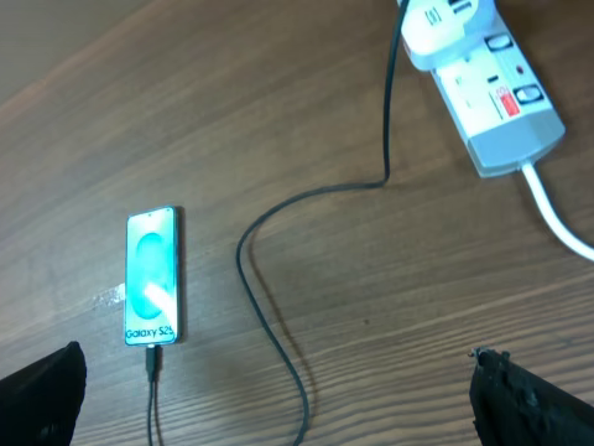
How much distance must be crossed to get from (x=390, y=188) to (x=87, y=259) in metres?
0.36

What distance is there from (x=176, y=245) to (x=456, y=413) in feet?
0.99

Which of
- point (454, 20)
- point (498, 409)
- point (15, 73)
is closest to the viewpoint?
point (498, 409)

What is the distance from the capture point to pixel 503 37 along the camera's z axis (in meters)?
0.34

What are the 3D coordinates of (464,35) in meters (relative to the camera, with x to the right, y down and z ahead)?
(0.133, -0.149, 0.321)

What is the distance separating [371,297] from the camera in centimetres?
34.7

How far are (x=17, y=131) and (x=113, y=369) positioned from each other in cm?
41.0

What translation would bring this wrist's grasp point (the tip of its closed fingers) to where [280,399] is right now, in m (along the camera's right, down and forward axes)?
(-0.010, 0.121, 0.259)

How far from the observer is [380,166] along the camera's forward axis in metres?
0.37

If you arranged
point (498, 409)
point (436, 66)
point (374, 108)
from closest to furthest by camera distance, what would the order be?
point (498, 409) → point (436, 66) → point (374, 108)

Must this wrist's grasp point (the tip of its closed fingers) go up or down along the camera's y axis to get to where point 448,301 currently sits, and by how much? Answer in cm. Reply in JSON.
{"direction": "down", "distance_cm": 2.8}

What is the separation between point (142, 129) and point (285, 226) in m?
0.24

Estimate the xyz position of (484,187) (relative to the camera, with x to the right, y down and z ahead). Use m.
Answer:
(0.154, -0.029, 0.337)

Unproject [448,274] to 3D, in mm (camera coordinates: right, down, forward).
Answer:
(123, 42, 330)

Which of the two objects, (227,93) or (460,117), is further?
(227,93)

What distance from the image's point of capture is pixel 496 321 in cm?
31.1

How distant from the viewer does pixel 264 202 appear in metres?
0.41

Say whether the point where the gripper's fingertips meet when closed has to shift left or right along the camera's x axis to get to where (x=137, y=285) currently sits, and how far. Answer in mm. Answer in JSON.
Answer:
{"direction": "left", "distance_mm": 169}

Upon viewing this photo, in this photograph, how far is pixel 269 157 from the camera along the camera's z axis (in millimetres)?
418

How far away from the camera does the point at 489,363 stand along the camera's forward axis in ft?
0.30

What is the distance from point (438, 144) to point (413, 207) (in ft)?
0.20

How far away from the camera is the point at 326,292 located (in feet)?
1.19

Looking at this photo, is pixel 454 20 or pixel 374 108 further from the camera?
pixel 374 108

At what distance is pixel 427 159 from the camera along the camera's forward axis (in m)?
0.36

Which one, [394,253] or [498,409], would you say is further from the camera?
[394,253]

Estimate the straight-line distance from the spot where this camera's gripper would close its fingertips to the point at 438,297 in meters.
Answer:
0.26

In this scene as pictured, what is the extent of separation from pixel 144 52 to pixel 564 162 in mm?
498
